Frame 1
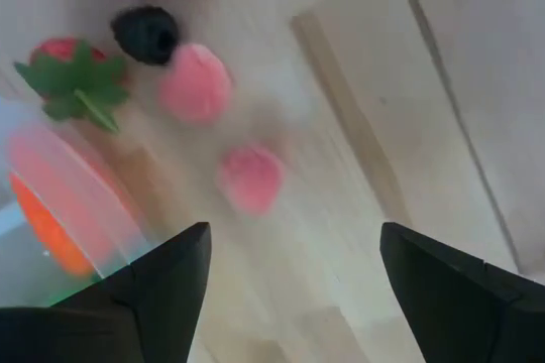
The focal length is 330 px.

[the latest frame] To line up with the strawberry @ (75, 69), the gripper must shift left.
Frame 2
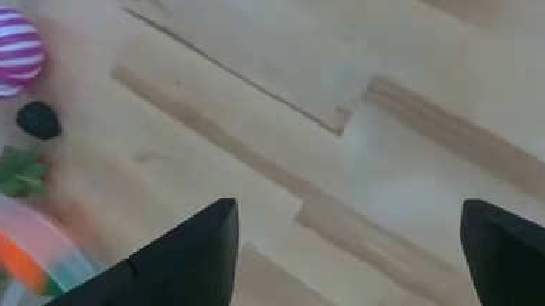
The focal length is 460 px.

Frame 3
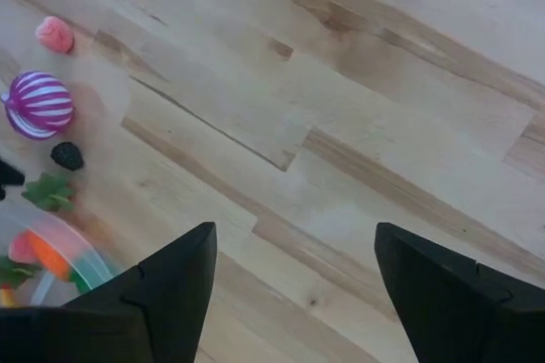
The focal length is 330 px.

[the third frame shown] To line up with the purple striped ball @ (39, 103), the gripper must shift left.
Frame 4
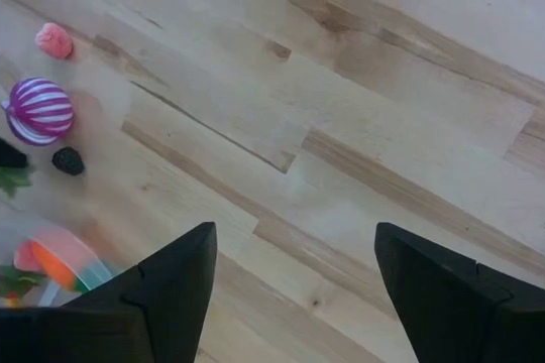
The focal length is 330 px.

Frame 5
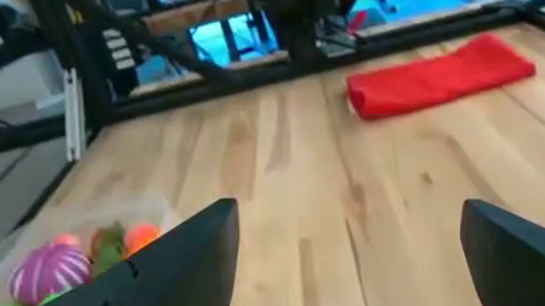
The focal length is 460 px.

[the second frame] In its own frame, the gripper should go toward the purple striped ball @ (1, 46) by 204 mm to the left and 12 mm up.
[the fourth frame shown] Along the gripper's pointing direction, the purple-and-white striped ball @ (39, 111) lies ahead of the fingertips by 178 mm.
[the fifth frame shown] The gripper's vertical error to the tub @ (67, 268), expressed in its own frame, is 163 mm down.
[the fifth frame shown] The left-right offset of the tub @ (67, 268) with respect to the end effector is 208 mm to the left.
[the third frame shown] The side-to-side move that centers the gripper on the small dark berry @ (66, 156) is 200 mm to the left.
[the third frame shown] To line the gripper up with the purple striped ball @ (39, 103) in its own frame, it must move 21 mm up.
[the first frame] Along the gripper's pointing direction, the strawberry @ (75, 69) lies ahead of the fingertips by 40 mm.
